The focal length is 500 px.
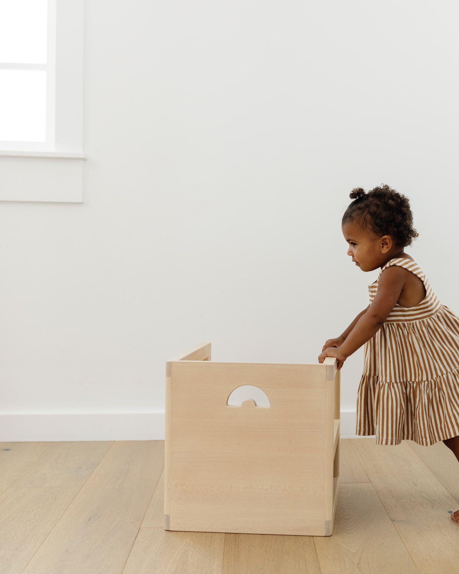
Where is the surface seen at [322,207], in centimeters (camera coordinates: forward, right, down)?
(136, 25, -22)

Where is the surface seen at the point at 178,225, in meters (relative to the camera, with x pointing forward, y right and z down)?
(1.36, -0.14, -0.17)

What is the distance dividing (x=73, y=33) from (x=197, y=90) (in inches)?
14.0

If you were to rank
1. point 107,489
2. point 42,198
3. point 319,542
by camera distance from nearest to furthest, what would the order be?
point 319,542
point 107,489
point 42,198

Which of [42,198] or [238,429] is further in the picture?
[42,198]

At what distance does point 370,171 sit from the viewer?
136 centimetres

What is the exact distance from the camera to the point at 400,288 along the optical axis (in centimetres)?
92

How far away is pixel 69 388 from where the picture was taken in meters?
1.35

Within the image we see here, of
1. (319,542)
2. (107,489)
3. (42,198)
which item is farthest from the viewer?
(42,198)

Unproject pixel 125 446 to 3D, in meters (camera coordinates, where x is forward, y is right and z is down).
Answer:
(1.29, -0.27, 0.41)

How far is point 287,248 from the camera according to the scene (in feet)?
4.46

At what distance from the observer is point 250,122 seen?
1350 millimetres

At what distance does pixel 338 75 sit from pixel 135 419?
3.53 ft

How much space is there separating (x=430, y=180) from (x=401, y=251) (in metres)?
0.49

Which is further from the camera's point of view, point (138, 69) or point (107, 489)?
point (138, 69)

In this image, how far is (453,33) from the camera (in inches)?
53.5

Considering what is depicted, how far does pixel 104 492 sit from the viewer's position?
99 cm

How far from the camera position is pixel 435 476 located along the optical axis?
108 centimetres

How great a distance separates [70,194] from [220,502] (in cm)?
89

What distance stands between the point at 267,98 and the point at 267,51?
12 centimetres

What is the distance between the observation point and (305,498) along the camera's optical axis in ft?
2.66

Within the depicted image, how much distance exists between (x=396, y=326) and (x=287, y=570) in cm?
47

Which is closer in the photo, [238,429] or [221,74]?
[238,429]
